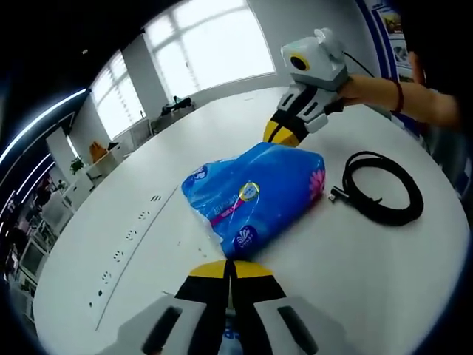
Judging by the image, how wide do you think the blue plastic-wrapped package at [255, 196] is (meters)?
Something like 0.082 m.

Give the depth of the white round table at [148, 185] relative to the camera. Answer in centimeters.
The depth is 33.7 cm.

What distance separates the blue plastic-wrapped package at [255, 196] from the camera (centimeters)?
The depth is 13.5 cm.

